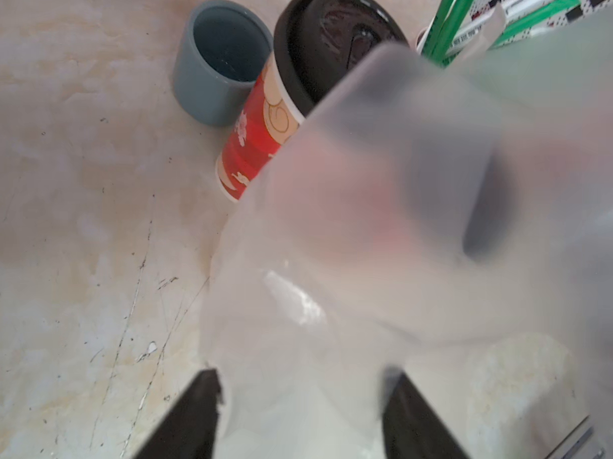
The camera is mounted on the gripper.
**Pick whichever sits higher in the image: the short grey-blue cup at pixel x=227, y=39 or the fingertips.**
The short grey-blue cup at pixel x=227, y=39.

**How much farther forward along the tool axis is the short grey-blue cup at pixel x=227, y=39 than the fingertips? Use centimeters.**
27 centimeters.

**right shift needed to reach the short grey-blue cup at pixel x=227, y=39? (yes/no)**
No.

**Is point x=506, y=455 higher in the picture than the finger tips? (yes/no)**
No.

